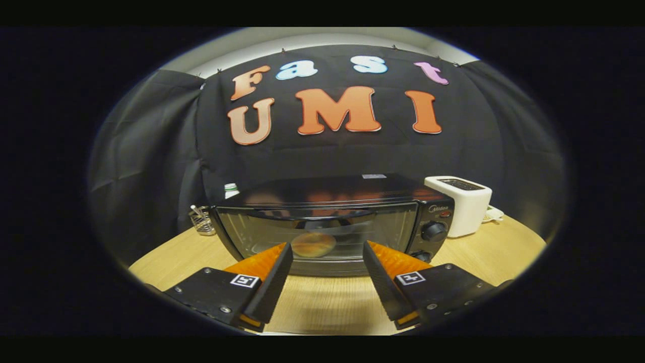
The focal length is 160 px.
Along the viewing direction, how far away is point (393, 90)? In this image, the depth of point (393, 90) is roughly 0.610 m.
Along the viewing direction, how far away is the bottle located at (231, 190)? In this image, the depth of the bottle located at (231, 190) is roughly 0.466 m.
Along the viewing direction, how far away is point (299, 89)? In this image, the depth of point (299, 89) is roughly 0.680 m.
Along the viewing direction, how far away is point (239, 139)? In this image, the depth of point (239, 139) is roughly 0.829 m.
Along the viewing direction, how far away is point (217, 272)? In this image, the depth of point (217, 272) is roughly 0.072 m.
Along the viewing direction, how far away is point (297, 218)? In this image, the depth of point (297, 218) is roughly 0.178 m.
